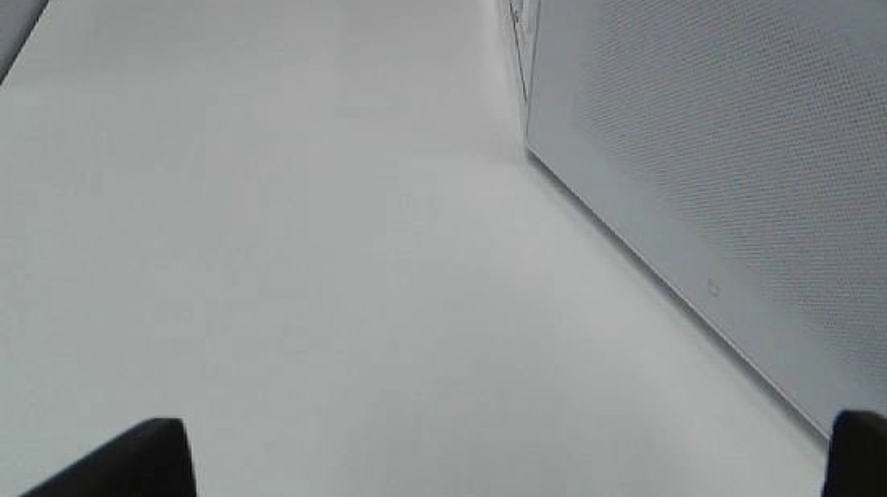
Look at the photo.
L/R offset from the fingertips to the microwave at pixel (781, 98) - 4.7 inches to the right
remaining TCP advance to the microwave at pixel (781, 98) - 9.4 inches
